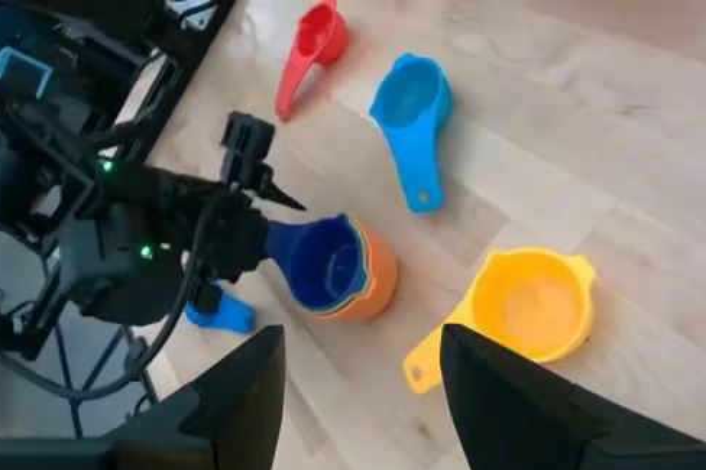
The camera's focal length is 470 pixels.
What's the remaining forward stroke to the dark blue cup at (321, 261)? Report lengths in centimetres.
Approximately 28.4 cm.
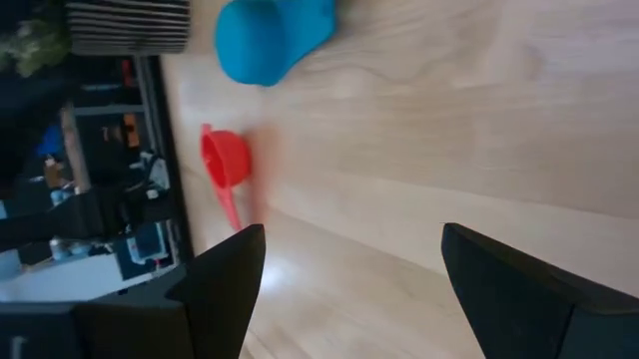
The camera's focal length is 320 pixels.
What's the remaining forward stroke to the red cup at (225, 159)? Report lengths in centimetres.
Approximately 18.6 cm.
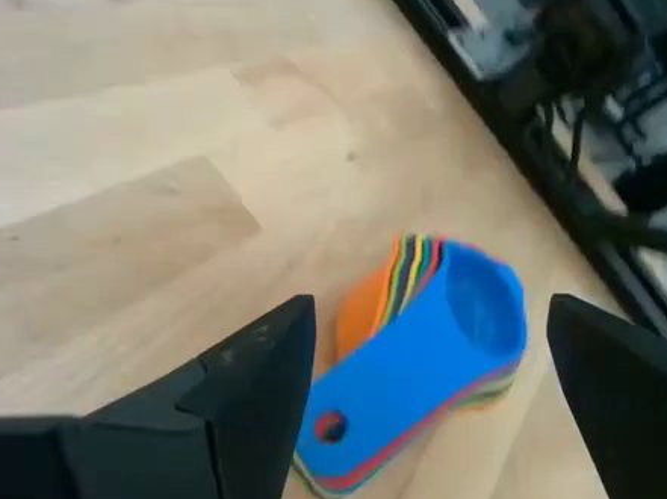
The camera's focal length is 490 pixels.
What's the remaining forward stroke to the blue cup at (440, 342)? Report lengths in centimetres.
Approximately 7.1 cm.
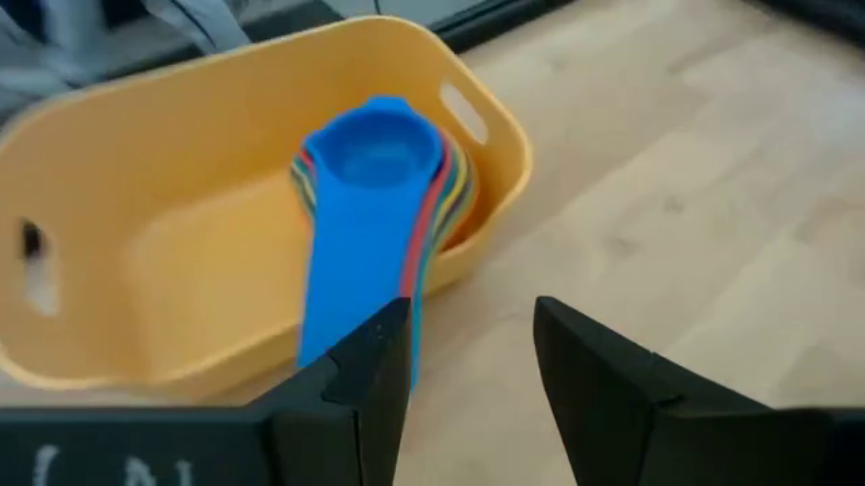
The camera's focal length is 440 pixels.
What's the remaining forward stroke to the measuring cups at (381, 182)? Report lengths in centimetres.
Approximately 8.8 cm.
